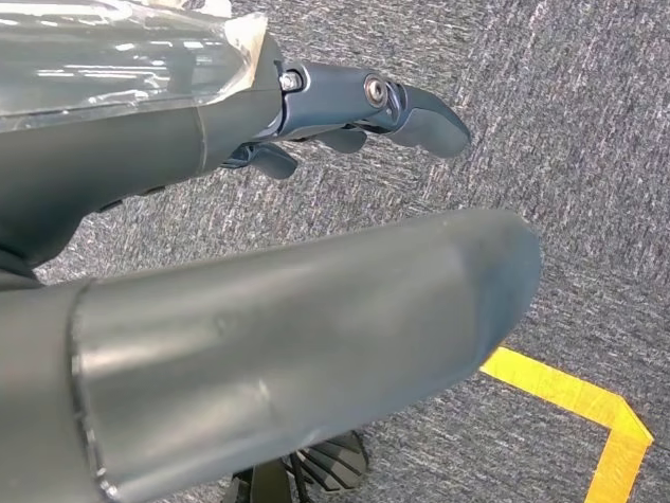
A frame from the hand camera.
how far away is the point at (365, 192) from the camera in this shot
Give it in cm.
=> 70.3 cm
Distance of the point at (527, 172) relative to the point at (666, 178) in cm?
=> 18.2 cm
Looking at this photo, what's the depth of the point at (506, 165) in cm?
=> 65.4 cm
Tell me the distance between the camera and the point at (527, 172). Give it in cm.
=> 64.7 cm
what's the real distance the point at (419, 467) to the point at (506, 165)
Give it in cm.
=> 46.1 cm
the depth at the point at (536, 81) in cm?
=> 65.3 cm
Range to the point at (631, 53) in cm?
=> 62.0 cm
